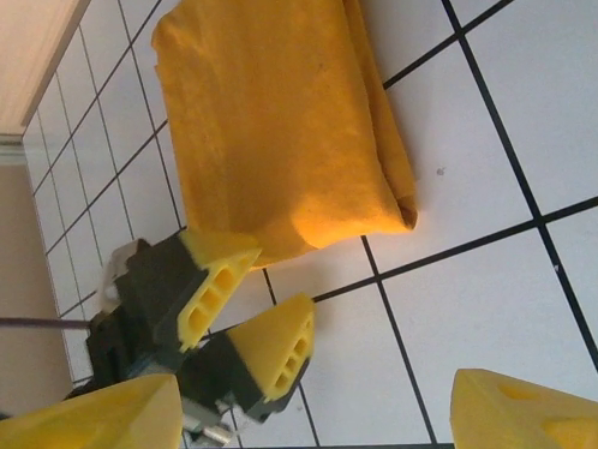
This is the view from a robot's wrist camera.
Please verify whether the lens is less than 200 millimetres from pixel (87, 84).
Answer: no
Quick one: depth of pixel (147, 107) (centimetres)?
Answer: Roughly 46.4 centimetres from the viewpoint.
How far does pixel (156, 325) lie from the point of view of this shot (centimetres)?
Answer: The depth is 20.9 centimetres.
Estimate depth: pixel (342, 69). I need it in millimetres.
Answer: 245 millimetres, roughly.
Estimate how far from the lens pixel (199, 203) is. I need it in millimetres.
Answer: About 384 millimetres from the camera.
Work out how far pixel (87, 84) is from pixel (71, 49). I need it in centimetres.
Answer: roughly 6.5 centimetres
